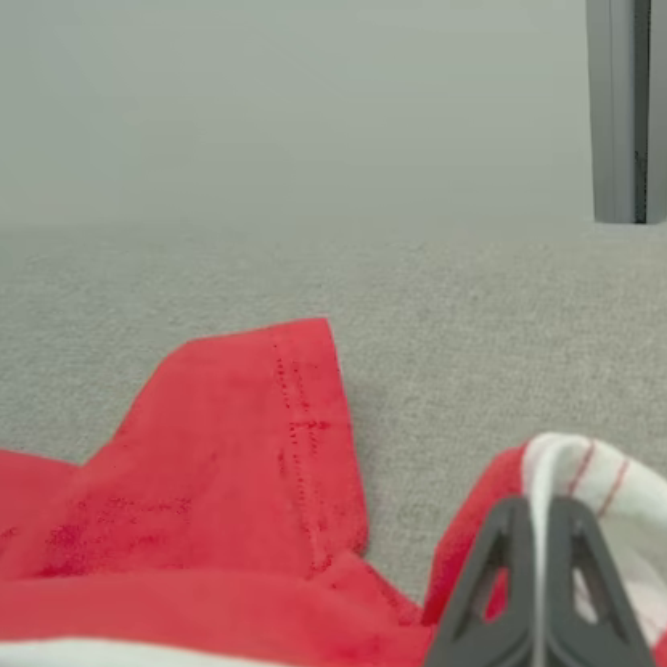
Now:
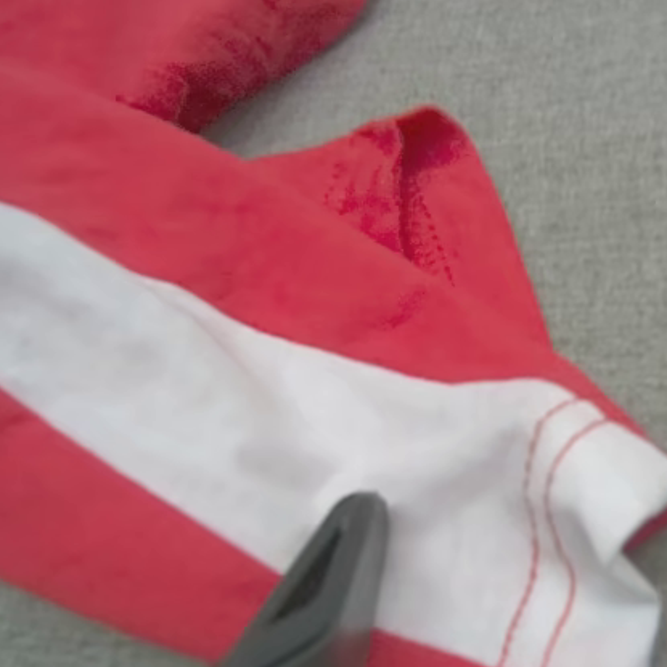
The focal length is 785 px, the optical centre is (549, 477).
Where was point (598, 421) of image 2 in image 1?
moved
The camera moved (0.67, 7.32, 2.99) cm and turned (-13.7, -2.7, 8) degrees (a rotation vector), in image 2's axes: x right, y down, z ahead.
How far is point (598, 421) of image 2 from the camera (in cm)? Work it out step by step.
Same point in image 1: it moved, so can't triangulate
Depth ≈ 9.5 cm
